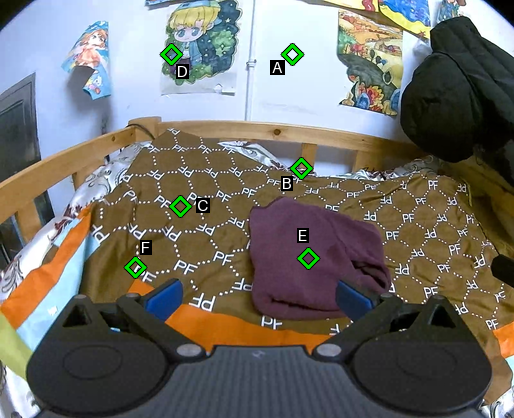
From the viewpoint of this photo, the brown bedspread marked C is 17.8 inches away.
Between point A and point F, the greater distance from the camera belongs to point A.
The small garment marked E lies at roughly 13.5 inches from the camera.
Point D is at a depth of 24.2 inches.
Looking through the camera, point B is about 29.8 inches away.
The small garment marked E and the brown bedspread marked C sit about 10.5 inches from each other.
